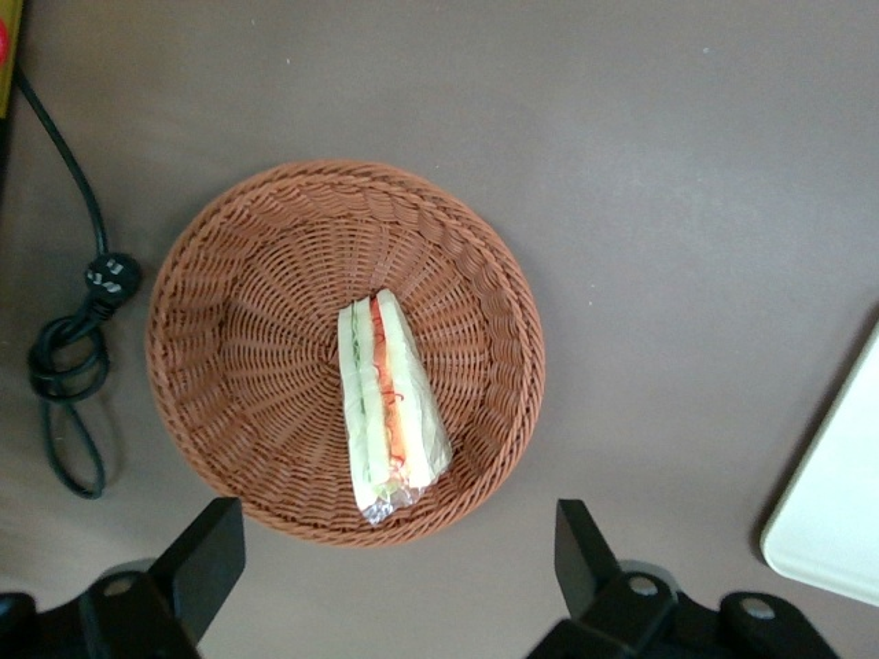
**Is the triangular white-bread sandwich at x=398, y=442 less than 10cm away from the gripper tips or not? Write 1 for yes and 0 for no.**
0

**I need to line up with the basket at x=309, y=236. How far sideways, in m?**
0.088m to the left

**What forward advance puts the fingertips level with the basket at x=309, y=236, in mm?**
Approx. 260mm

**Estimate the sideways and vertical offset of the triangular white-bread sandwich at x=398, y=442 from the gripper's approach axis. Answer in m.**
0.015m to the left; 0.043m down

